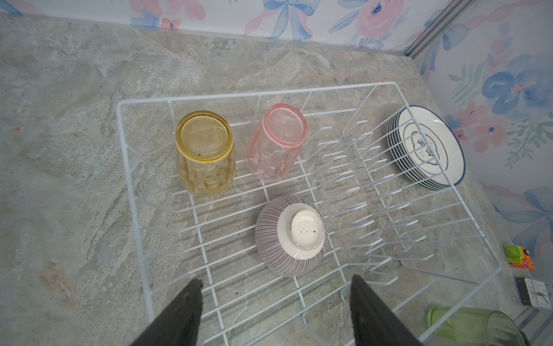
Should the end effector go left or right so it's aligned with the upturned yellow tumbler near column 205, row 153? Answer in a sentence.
The upturned yellow tumbler near column 205, row 153 lies to the gripper's left.
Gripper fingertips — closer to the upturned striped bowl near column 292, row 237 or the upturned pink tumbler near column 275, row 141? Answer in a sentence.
Comparing distances from the fingertips to the upturned striped bowl and to the upturned pink tumbler near column 275, row 141, the shorter one belongs to the upturned striped bowl.
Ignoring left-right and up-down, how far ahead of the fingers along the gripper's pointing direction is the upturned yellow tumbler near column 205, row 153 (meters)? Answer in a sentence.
The axial distance from the jaws to the upturned yellow tumbler near column 205, row 153 is 0.140m.
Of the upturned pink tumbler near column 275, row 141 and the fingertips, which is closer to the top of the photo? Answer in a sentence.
The upturned pink tumbler near column 275, row 141 is closer to the top edge than the fingertips.
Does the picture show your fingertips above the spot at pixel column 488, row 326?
Yes.
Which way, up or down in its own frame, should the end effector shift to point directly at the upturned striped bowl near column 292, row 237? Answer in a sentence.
In the tool frame, the vertical direction toward the upturned striped bowl near column 292, row 237 is down.
